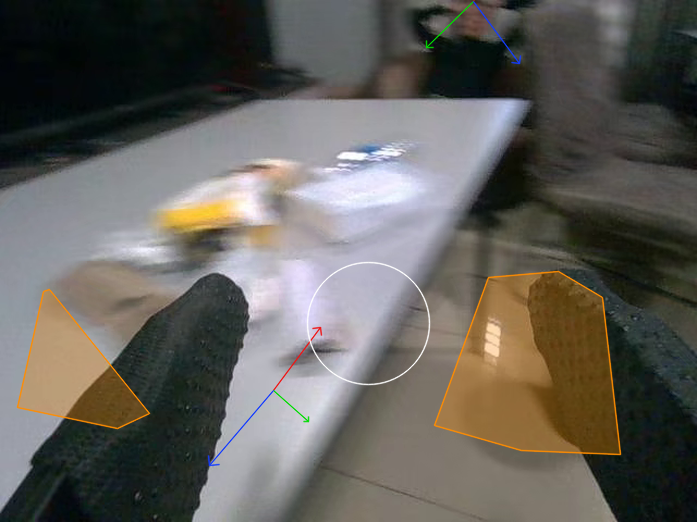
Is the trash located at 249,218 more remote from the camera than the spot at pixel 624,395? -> Yes.
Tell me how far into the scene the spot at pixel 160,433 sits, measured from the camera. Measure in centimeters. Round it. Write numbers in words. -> Six centimetres.
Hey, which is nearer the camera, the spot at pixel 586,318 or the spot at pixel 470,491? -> The spot at pixel 586,318.
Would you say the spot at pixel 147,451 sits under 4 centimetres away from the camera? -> No.
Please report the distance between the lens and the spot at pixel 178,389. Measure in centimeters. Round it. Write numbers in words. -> Seven centimetres.
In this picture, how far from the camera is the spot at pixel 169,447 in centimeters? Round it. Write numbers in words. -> Seven centimetres.
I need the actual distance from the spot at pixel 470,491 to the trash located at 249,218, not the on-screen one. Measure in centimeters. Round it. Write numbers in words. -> Seventy-six centimetres.
